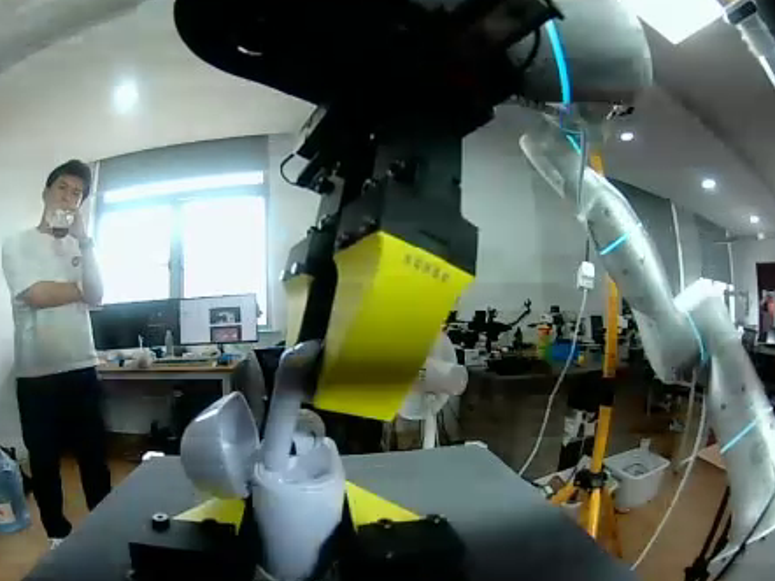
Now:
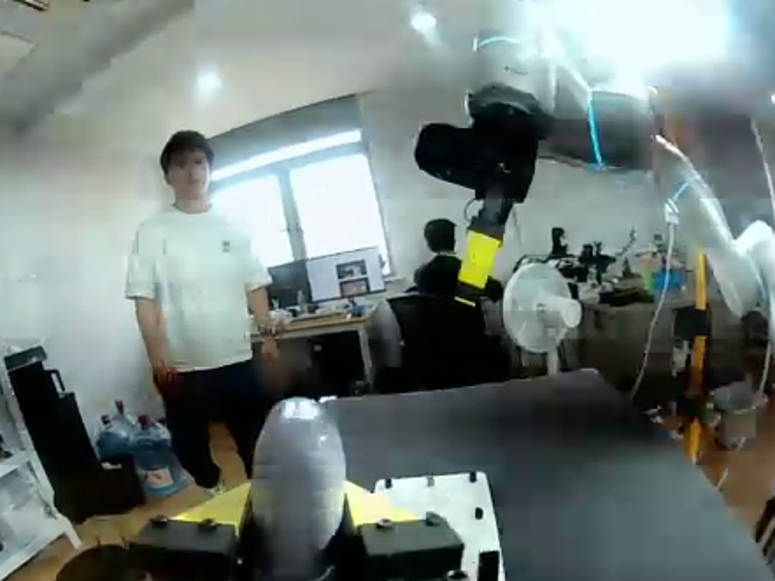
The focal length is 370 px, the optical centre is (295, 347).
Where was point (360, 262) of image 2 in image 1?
[235, 308]
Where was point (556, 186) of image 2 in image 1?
hidden
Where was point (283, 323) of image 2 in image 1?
[144, 363]
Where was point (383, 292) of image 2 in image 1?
[254, 342]
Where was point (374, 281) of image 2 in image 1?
[247, 330]
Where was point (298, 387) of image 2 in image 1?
[154, 432]
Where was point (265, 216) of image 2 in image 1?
[149, 248]
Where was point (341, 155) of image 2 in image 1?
[239, 195]
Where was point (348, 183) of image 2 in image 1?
[240, 225]
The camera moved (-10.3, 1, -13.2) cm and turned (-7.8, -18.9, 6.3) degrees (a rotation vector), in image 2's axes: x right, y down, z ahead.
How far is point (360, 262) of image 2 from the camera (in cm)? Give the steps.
In image 1: (235, 308)
Lens distortion: small
Corrected for the turn = (235, 308) rotated by (7.8, 18.9, -6.3) degrees = (351, 256)
Disparity in x = 351 - 360 = -9 px, too small to triangulate
Estimated depth: about 267.5 cm
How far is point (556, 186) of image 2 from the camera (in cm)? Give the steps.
In image 1: hidden, so can't triangulate
Estimated depth: about 218.0 cm
